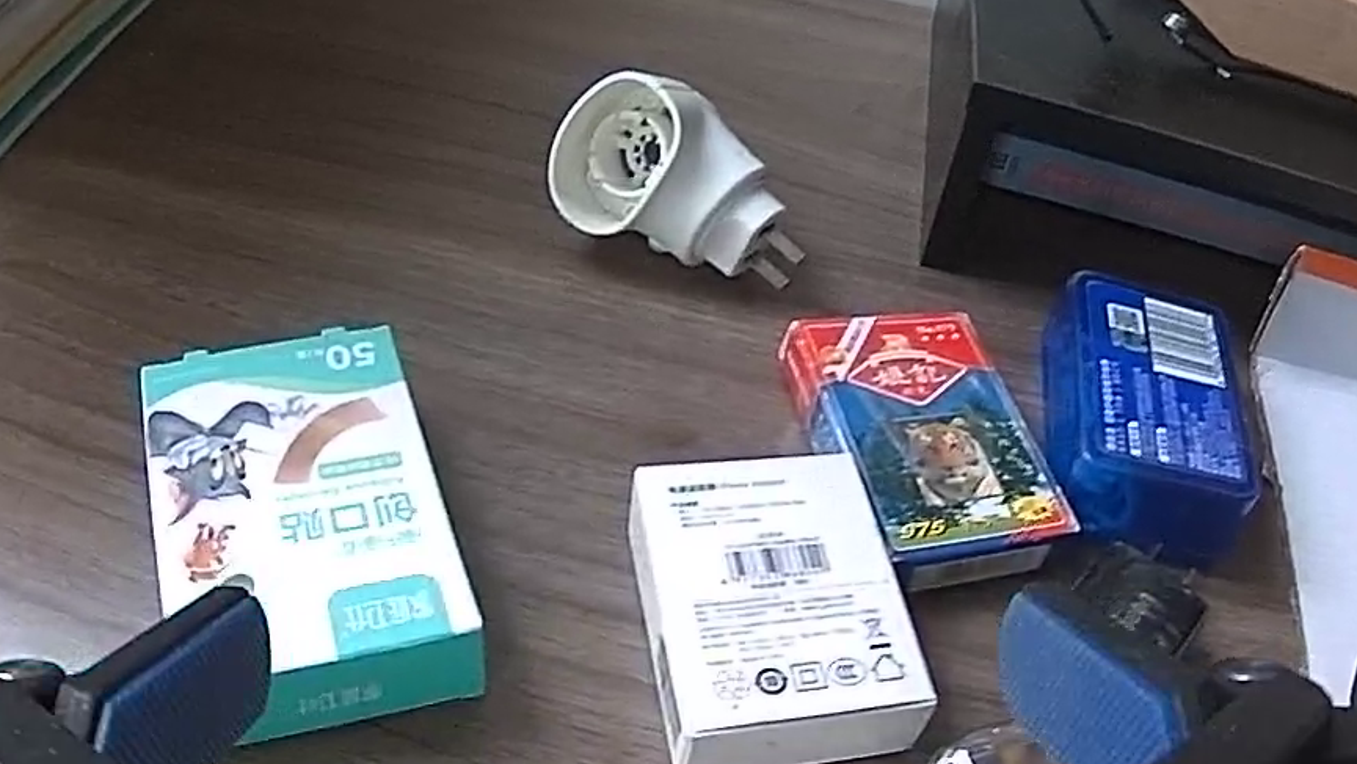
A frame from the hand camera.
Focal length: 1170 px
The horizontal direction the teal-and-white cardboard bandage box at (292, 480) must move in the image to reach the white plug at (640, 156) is right.
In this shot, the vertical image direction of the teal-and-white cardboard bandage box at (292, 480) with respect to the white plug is down.
